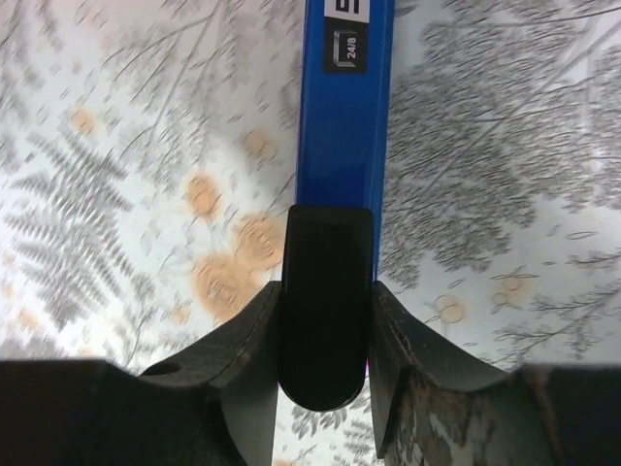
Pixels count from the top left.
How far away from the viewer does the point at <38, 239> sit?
About 11.2 inches.
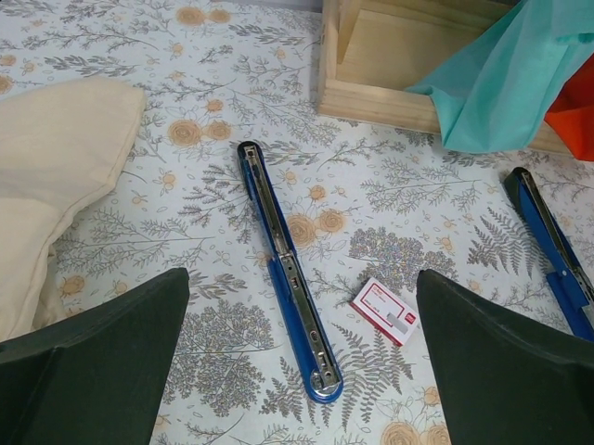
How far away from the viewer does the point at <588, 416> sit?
About 2.3 inches.
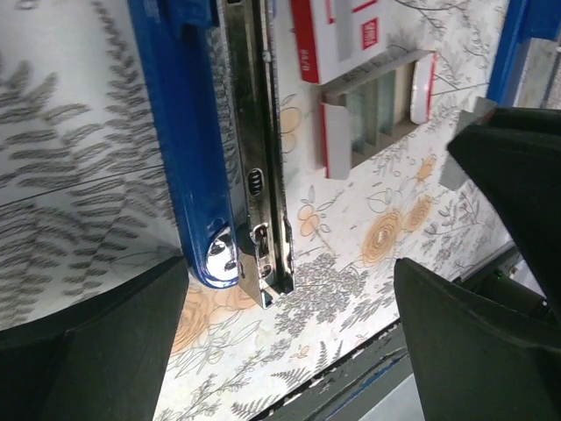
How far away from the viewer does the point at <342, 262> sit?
About 9.1 inches.
